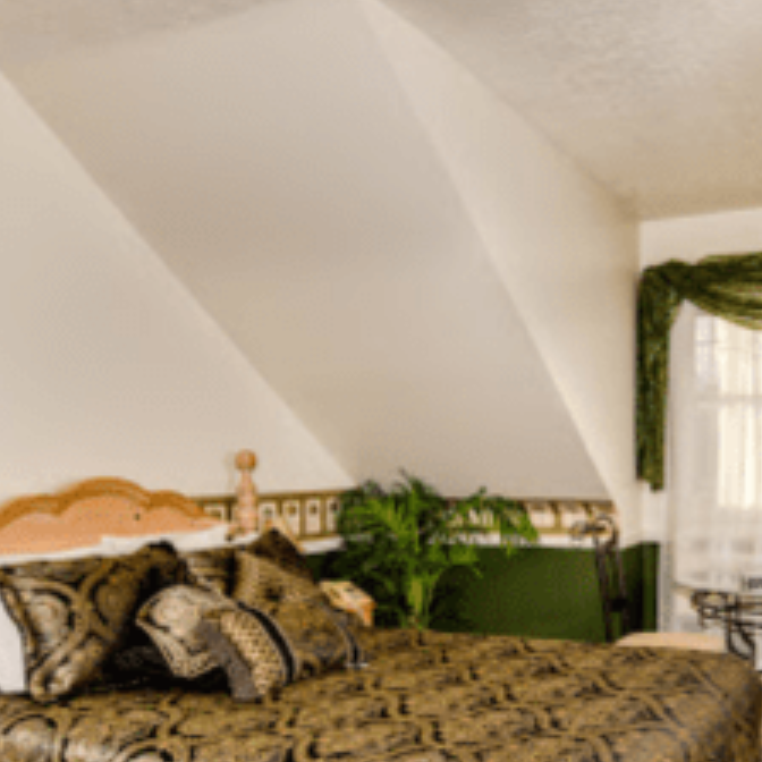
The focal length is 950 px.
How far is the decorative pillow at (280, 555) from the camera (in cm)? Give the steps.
Edges: (248, 544), (315, 576)
Actual span ≈ 27.8 cm
Span in the image = √((315 - 248)² + (576 - 544)²) = 74 px
Depth = focal length · actual span / span in the image = 950 · 27.8 / 74 = 356.9 cm
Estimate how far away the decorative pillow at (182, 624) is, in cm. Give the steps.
Edges: (180, 583), (181, 679)
Actual span ≈ 27.4 cm
Span in the image = √((181 - 180)² + (679 - 583)²) = 96 px
Depth = focal length · actual span / span in the image = 950 · 27.4 / 96 = 271.1 cm
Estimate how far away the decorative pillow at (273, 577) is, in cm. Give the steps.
Edges: (235, 575), (328, 605)
Actual span ≈ 32.1 cm
Span in the image = √((328 - 235)² + (605 - 575)²) = 98 px
Depth = focal length · actual span / span in the image = 950 · 32.1 / 98 = 311.2 cm
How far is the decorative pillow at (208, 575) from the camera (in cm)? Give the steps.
Edges: (181, 555), (234, 555)
Actual span ≈ 17.4 cm
Span in the image = 234 - 181 = 53 px
Depth = focal length · actual span / span in the image = 950 · 17.4 / 53 = 311.9 cm
